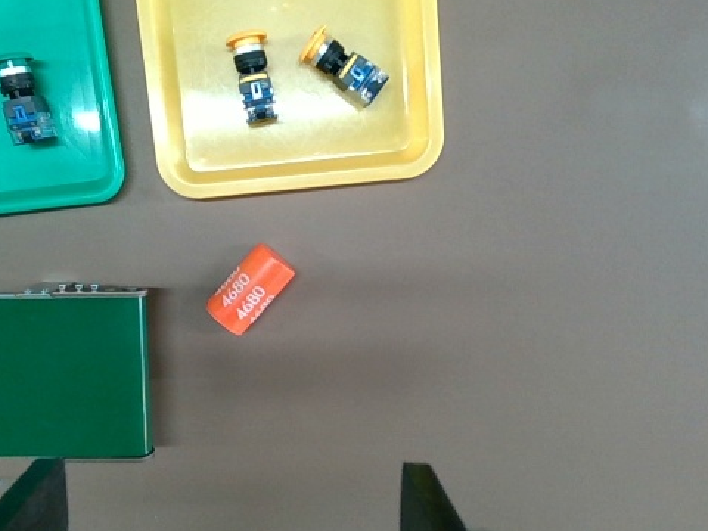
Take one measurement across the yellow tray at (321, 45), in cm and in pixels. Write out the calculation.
Actual span ≈ 26.8 cm
Opposite edges: (143, 57), (440, 38)
Span in pixels = √((440 - 143)² + (57 - 38)²) = 298 px
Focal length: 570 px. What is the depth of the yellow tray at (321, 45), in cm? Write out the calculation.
Distance from the camera = focal length × actual span / span in pixels = 570 × 26.8 / 298 = 51.3 cm
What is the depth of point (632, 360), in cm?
57.9
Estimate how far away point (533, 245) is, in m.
0.561
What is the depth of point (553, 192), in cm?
55.3
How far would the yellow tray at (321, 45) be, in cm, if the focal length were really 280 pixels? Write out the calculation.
Distance from the camera = focal length × actual span / span in pixels = 280 × 26.8 / 298 = 25.2 cm
